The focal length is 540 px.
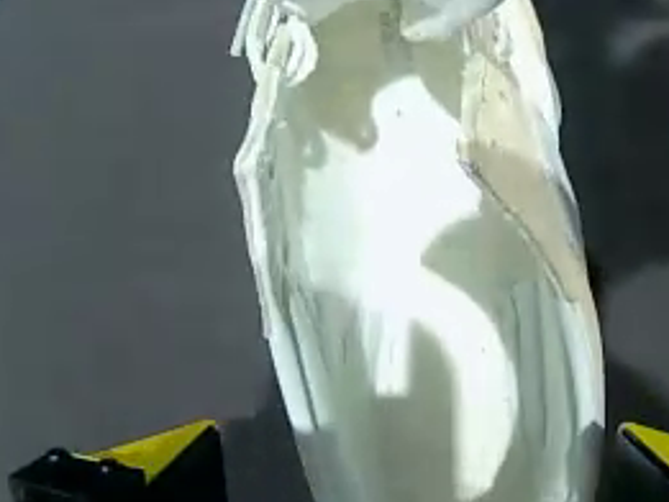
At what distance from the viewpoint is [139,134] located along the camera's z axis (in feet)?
0.81

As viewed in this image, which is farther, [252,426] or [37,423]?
[37,423]

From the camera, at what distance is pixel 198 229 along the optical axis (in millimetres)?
235

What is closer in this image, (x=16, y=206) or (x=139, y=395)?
(x=139, y=395)

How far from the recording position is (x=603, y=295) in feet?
0.65

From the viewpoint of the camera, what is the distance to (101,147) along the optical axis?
0.25m

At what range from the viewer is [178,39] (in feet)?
0.83

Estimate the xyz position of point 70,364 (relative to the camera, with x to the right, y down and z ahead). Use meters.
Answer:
(-0.132, 0.055, 0.241)

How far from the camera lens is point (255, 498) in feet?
0.70

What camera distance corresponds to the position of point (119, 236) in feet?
0.80

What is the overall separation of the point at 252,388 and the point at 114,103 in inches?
6.12

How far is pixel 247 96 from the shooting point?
239 millimetres

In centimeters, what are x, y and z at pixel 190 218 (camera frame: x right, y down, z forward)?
(-6.4, -1.4, 23.6)

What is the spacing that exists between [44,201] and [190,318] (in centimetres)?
10.9

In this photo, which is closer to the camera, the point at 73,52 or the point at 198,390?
the point at 198,390

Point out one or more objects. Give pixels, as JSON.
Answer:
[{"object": "shoe", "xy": [413, 216]}]

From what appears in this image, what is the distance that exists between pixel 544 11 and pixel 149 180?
0.20 m

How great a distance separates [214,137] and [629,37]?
196 millimetres
